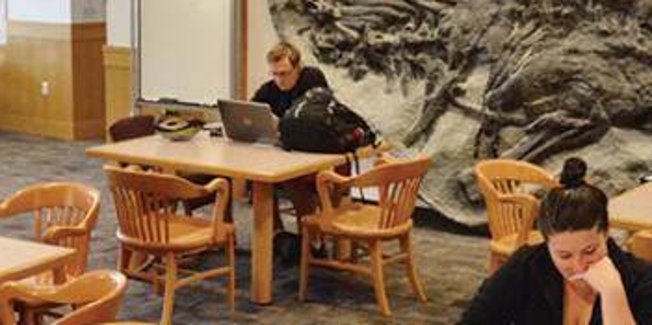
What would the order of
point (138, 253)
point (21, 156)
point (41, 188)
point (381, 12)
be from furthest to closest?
point (21, 156) > point (381, 12) > point (138, 253) > point (41, 188)

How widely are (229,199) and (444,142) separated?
87.8 inches

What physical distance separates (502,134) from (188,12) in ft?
8.00

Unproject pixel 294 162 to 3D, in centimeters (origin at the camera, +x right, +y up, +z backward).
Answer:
(-15, 0, -572)

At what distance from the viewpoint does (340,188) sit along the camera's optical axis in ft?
19.3

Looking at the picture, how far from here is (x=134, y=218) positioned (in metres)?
5.36

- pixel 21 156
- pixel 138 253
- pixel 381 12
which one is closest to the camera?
pixel 138 253

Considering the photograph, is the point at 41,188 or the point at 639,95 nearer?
the point at 41,188

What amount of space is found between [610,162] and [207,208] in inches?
93.8

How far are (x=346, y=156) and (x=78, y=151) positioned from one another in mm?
4680

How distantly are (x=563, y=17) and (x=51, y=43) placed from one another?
206 inches

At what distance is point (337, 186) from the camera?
578 centimetres

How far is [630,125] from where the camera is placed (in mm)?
6870

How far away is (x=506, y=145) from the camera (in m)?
7.28

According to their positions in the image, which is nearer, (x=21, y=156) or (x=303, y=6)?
(x=303, y=6)

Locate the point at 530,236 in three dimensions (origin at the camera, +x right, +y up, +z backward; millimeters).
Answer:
(867, -316, -5212)

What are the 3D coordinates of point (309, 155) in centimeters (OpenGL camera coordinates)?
(-8, 4, -590)

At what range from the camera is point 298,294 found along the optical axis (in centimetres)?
604

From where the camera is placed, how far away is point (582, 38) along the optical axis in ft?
22.8

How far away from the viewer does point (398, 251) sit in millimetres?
6880

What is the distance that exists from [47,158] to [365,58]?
10.7 ft

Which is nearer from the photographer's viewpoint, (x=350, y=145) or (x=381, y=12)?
(x=350, y=145)

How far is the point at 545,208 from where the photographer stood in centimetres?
283
